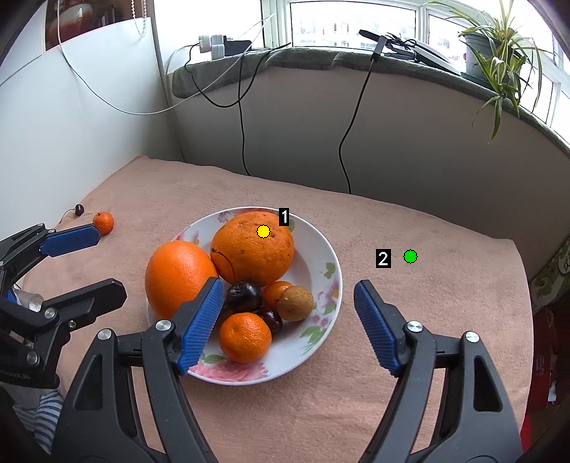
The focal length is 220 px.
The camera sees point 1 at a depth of 17.3 cm.
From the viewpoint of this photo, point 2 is 21.6 cm away.
